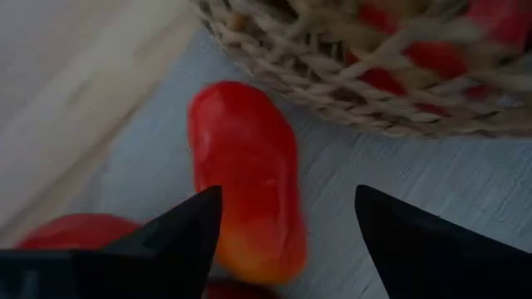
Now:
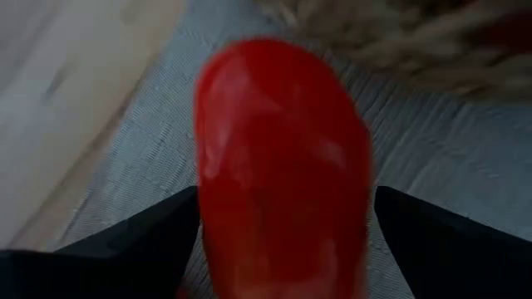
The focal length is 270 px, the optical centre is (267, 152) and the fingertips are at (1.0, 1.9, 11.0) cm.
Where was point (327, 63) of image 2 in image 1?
[270, 98]
